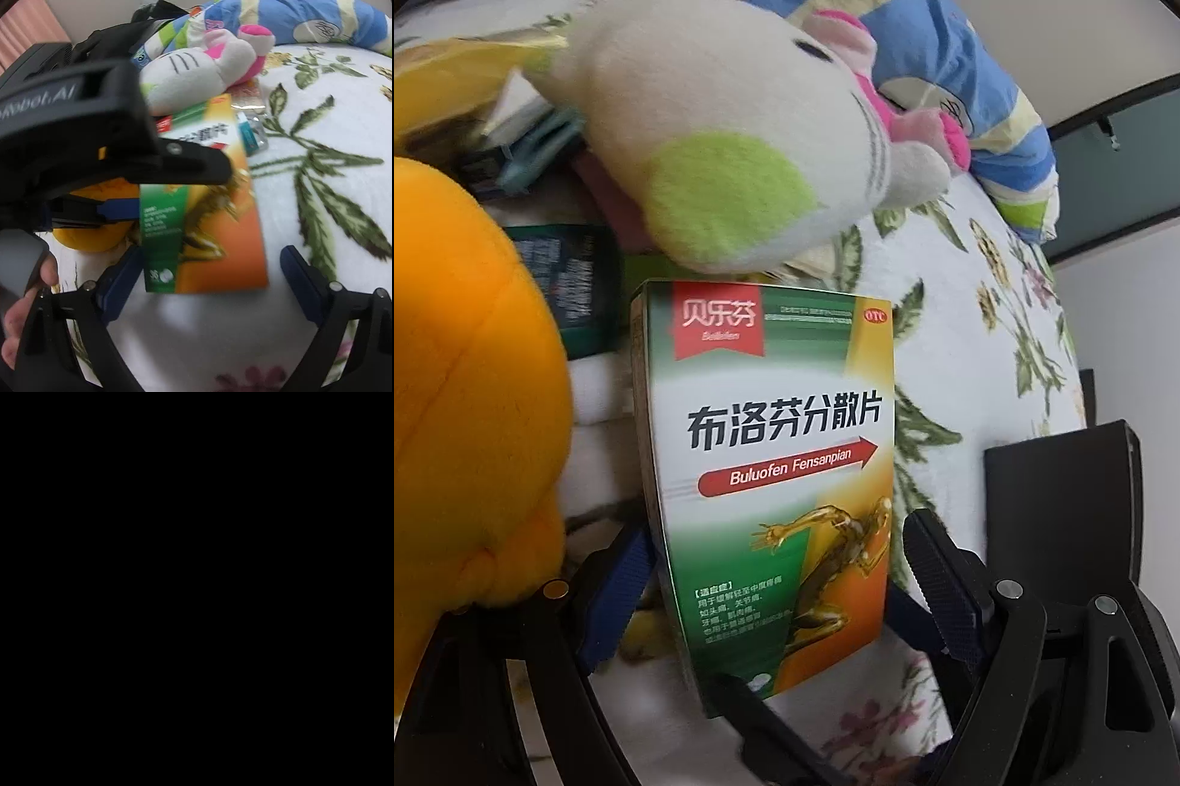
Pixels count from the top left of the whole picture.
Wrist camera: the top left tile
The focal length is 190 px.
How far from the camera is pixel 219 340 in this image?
9.2 cm

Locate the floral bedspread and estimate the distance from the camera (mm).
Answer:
(347, 145), 120 mm

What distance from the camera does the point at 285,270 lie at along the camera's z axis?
9.4 cm

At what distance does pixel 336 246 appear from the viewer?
0.296 feet

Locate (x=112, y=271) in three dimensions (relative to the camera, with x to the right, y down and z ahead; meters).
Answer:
(-0.045, 0.040, 0.085)

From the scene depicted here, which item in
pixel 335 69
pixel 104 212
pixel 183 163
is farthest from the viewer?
pixel 335 69

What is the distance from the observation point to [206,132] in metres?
0.129

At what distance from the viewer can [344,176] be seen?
4.30 inches

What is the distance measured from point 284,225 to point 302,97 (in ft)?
0.559

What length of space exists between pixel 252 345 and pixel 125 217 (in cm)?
13.2

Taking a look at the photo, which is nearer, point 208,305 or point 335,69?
point 208,305

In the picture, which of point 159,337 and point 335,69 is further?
point 335,69

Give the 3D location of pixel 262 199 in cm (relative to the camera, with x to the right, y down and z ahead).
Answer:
(5.0, 0.3, 13.2)

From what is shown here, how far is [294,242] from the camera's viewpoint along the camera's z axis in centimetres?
10.6

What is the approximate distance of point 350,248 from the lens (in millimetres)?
85

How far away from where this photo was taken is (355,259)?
79 millimetres

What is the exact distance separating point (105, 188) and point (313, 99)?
24.8 centimetres

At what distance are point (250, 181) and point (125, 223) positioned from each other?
0.407 ft
